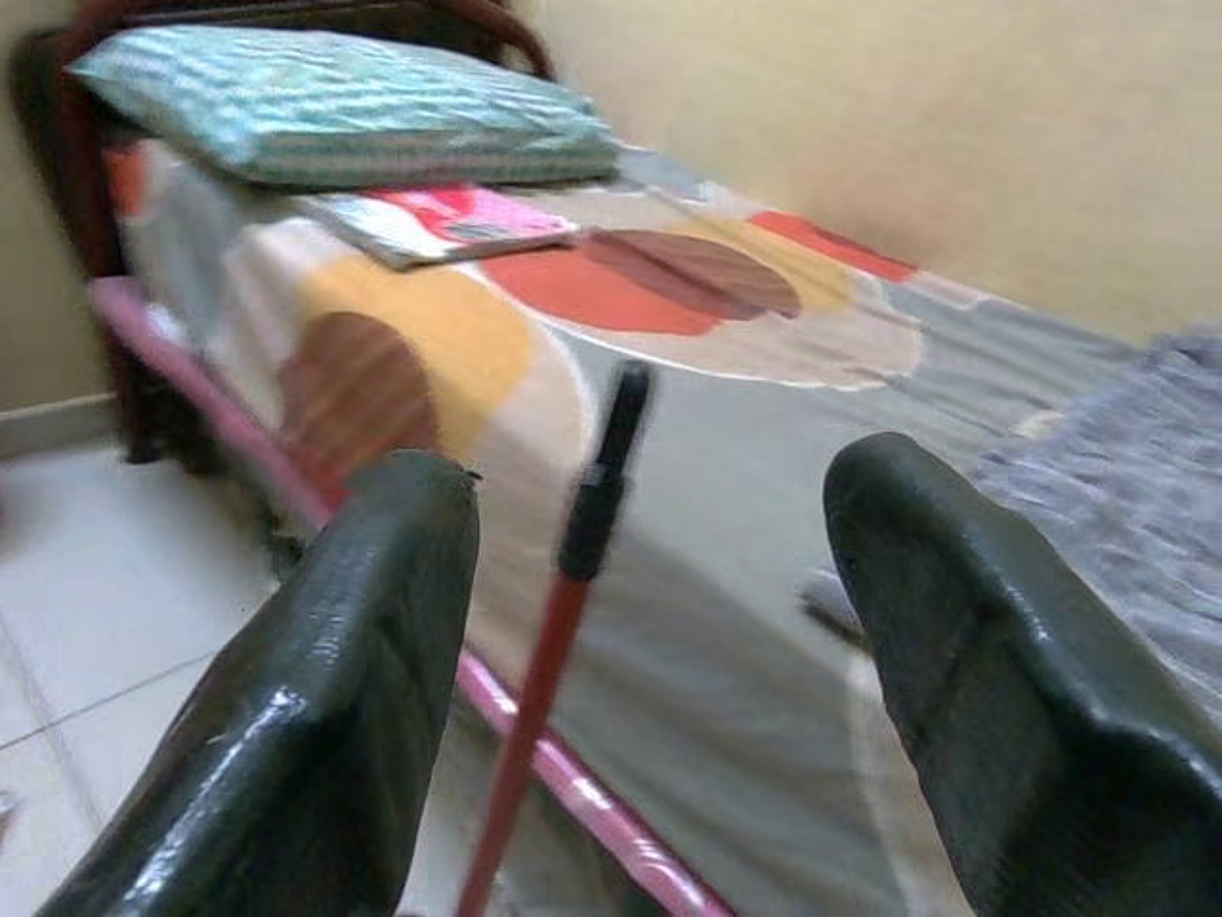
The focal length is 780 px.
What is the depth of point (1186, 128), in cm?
91.8
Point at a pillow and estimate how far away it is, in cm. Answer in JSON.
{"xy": [316, 109], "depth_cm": 85.1}
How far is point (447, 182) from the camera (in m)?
1.000
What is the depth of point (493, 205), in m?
0.979
